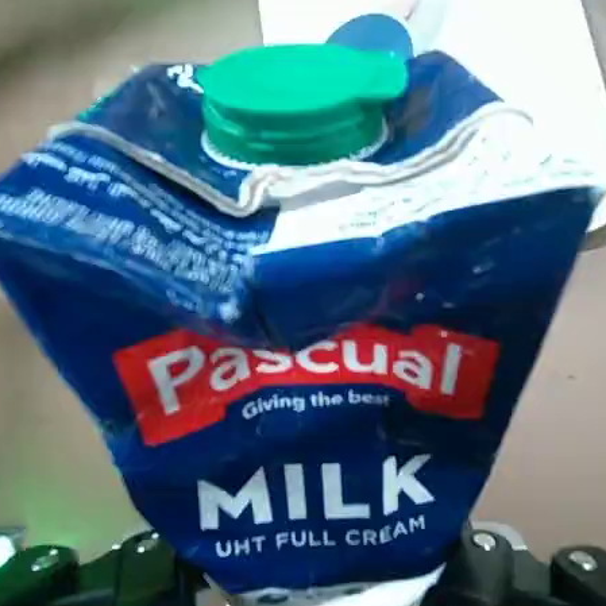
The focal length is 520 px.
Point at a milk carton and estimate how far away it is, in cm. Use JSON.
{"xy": [319, 382], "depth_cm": 7.6}
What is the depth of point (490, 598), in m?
0.08
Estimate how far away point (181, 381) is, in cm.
7.2
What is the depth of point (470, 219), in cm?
6.2
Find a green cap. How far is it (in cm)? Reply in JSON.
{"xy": [294, 101], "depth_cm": 7.6}
